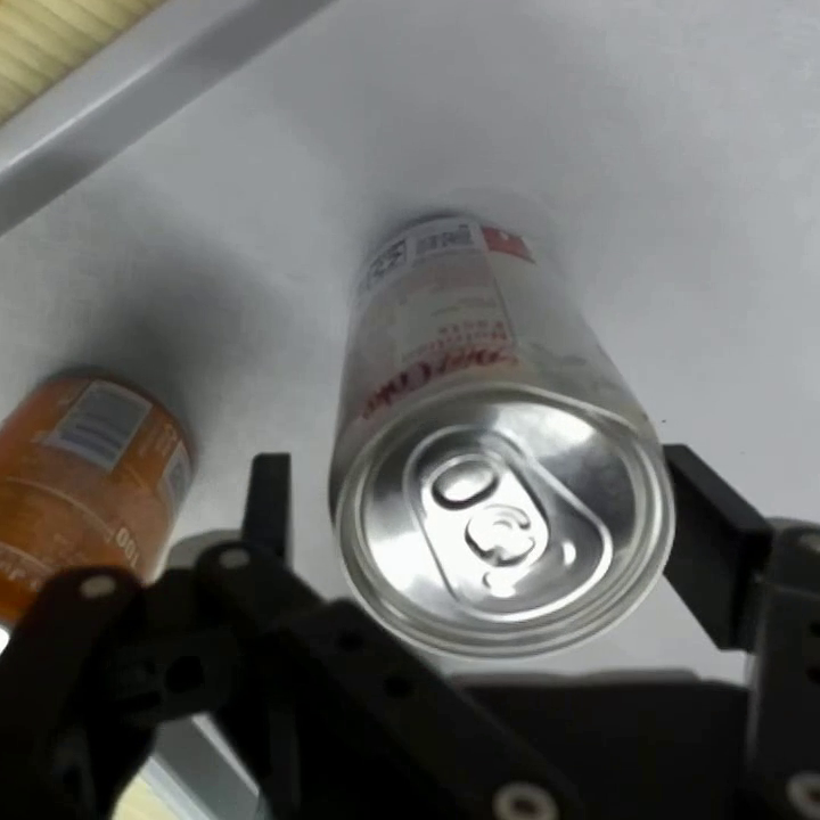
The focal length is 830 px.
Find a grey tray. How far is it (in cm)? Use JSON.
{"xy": [765, 262], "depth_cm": 21.6}
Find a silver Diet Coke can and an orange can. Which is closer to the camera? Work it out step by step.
Silver Diet Coke can: at (447, 296), depth ≈ 16.1 cm
Orange can: at (37, 490), depth ≈ 18.4 cm
Depths: 16.1 < 18.4
Closer: silver Diet Coke can
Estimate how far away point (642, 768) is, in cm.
8.1
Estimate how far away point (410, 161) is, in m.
0.213
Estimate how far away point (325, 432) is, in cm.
24.8
